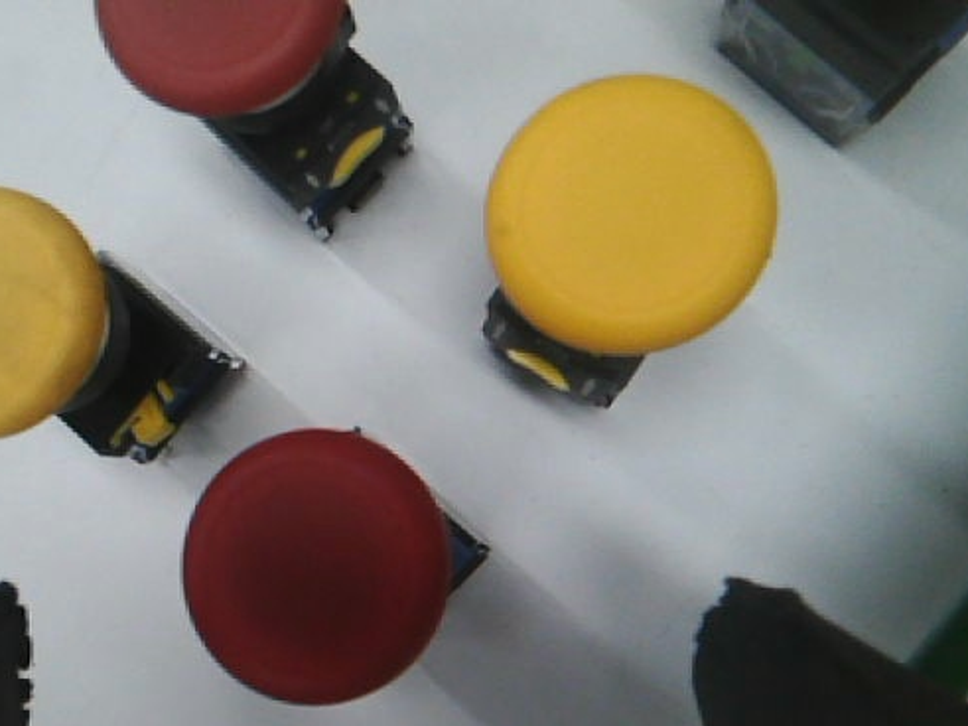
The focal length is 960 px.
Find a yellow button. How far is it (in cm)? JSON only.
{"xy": [631, 208], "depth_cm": 13.0}
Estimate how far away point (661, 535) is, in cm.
19.9
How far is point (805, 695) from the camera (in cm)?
9.5
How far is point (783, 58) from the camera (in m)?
0.19
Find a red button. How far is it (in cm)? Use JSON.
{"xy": [316, 553], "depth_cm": 13.4}
